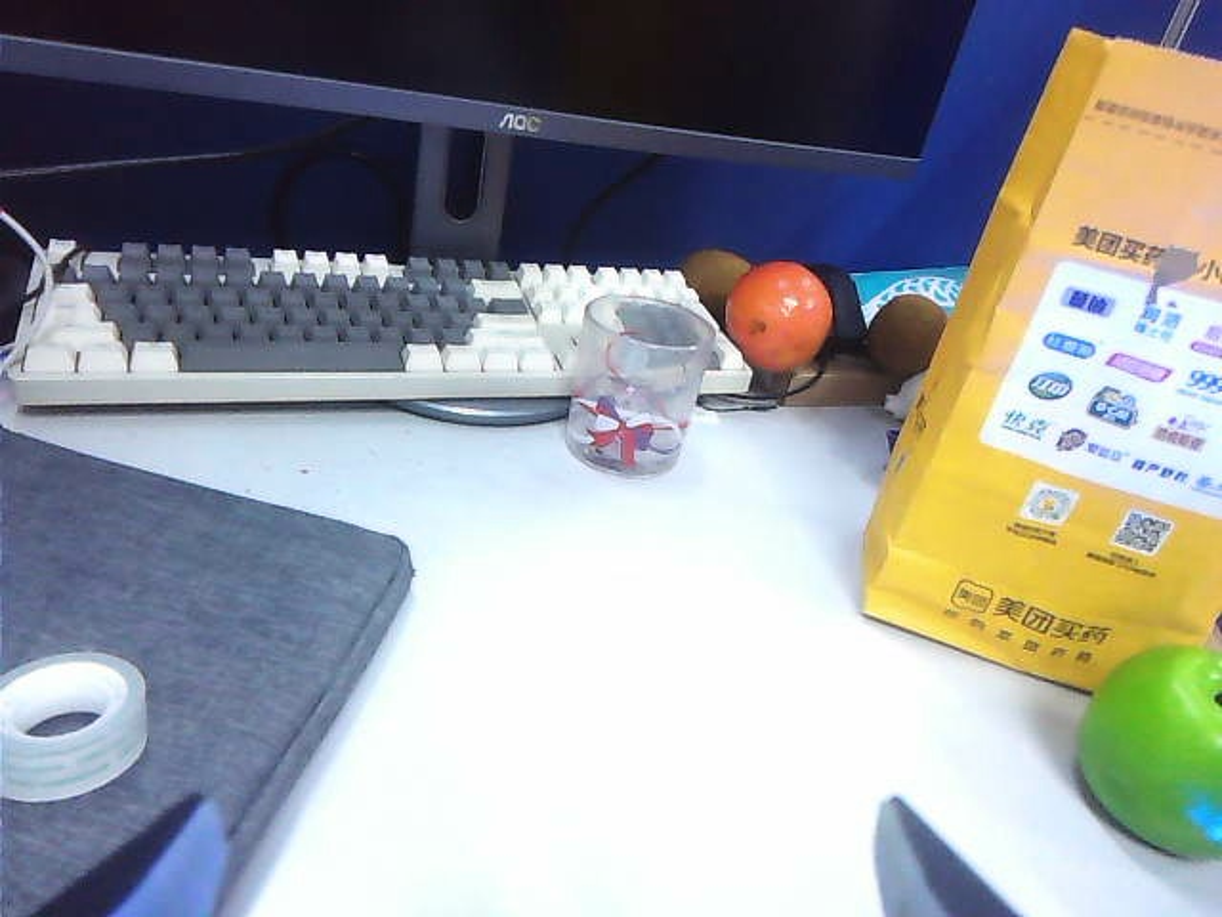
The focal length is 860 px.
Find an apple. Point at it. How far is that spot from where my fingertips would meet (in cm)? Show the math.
Where the fingertips would meet: pixel (542, 808), depth ≈ 9.5 cm
Apple: pixel (1154, 746), depth ≈ 33.9 cm
Ahead = object depth − fingertip depth = 33.9 − 9.5 = 24.4 cm
Right of the fingertips ≈ 21.4 cm
Down from the fingertips ≈ 7.3 cm
Total distance = √(ahead² + right² + down²) = √(24.4² + 21.4² + 7.3²) = 33.3 cm
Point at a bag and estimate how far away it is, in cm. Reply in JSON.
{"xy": [1068, 383], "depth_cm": 36.7}
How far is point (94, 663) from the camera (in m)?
0.282
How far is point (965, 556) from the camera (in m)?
0.415
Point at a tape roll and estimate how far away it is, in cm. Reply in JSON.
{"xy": [69, 723], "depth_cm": 27.6}
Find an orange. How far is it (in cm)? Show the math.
Pixel: (778, 316)
Opposite edges: (749, 269), (812, 360)
Apparent size = √((812 − 749)² + (360 − 269)²) = 111 px
True size ≈ 8.1 cm
Depth = focal length × true size ÷ apparent size = 860 × 8.1 ÷ 111 = 62.8 cm
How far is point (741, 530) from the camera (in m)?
0.503
